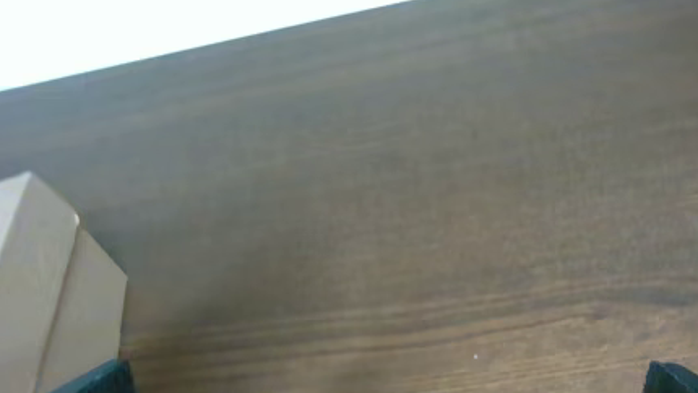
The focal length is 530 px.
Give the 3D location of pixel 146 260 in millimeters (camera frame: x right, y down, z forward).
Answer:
(-140, 45, 381)

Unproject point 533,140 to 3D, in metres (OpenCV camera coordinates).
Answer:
(0.134, -0.041, 0.371)

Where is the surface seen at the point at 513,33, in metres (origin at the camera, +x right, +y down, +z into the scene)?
(0.155, -0.153, 0.480)

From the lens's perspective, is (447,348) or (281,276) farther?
(281,276)

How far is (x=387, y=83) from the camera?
1.541 feet

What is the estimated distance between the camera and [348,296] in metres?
0.316

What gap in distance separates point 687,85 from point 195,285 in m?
0.381

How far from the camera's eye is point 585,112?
0.379 metres

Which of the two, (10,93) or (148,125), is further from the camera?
(10,93)

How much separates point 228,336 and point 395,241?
0.116 metres

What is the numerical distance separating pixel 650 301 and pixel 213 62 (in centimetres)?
48.4

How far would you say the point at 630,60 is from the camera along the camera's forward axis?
41.1 centimetres

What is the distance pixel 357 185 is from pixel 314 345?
0.417ft

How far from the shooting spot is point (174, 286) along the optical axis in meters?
0.357

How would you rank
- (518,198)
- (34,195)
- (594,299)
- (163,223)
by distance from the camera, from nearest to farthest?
1. (594,299)
2. (34,195)
3. (518,198)
4. (163,223)

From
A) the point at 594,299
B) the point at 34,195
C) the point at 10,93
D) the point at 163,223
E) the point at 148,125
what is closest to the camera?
the point at 594,299

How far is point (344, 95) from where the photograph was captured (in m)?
0.473

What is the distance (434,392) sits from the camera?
0.260m

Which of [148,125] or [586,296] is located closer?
[586,296]

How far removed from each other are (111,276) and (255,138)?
0.164 metres

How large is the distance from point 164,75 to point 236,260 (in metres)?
0.312

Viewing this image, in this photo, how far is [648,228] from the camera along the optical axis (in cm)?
29.5

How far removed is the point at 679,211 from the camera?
0.296 metres
